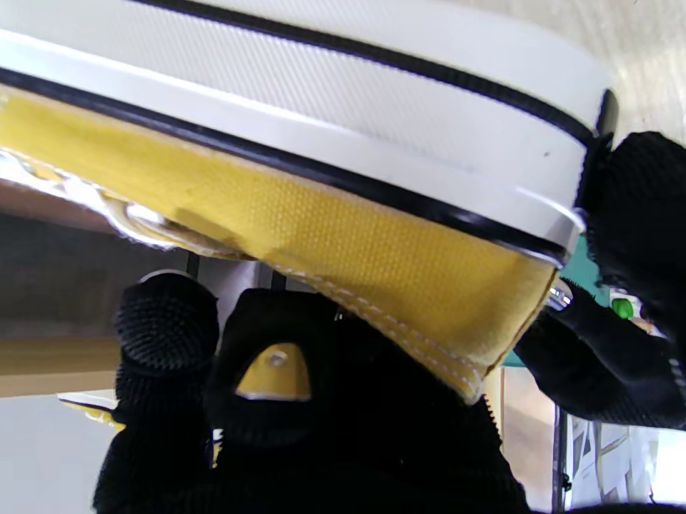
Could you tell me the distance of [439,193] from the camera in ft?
0.220

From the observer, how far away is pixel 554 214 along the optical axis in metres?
0.069

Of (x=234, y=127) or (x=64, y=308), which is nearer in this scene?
(x=234, y=127)

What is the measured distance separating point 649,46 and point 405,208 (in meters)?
0.133

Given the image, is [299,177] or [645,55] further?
[645,55]

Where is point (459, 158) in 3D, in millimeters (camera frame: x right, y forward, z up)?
(19, 66, 16)

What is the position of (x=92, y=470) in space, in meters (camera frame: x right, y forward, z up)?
(-0.292, 0.437, -0.250)

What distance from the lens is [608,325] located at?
8.81 inches

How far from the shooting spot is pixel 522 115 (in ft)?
0.214

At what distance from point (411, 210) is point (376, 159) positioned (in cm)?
1.1

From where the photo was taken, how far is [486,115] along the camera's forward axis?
0.065m

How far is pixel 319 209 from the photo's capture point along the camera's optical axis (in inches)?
2.70

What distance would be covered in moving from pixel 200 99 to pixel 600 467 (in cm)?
171.7

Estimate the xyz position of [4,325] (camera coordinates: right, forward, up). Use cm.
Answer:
(-35.7, 38.8, -7.3)

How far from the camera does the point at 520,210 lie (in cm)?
6.8

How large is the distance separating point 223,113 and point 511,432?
1.098m

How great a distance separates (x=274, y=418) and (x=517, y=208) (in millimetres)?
56

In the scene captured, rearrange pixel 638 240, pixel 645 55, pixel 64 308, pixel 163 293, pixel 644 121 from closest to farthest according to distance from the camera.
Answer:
pixel 638 240 → pixel 163 293 → pixel 645 55 → pixel 644 121 → pixel 64 308

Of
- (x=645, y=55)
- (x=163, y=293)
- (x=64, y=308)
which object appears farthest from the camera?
(x=64, y=308)

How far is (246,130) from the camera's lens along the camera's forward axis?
0.067 meters

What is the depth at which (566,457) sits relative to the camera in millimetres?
1086
